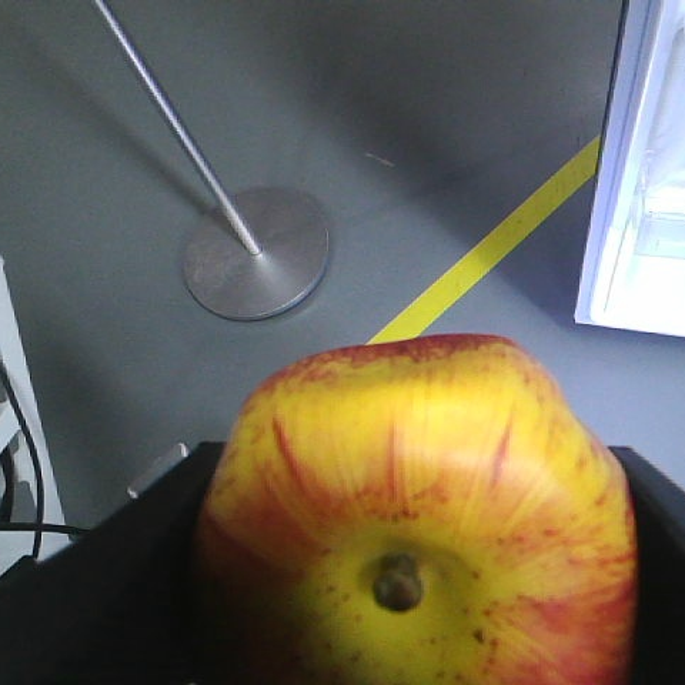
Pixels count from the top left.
To tow the apple farther from the round metal disc, which way should the robot drag it, right or left?
[1] left
[2] right
[2] right
In a depth map where nearer surfaces are rendered brighter, which of the apple or the round metal disc would appear brighter?
[1] the round metal disc
[2] the apple
[2] the apple
If columns are counted from the image's left edge, is the apple's column number minus the round metal disc's positive or negative?
[1] negative
[2] positive
[2] positive
If the arm drove the camera straight at either of the apple or the round metal disc at the same speed, which would leave more time to stop before impact?
[1] the round metal disc
[2] the apple
[1] the round metal disc
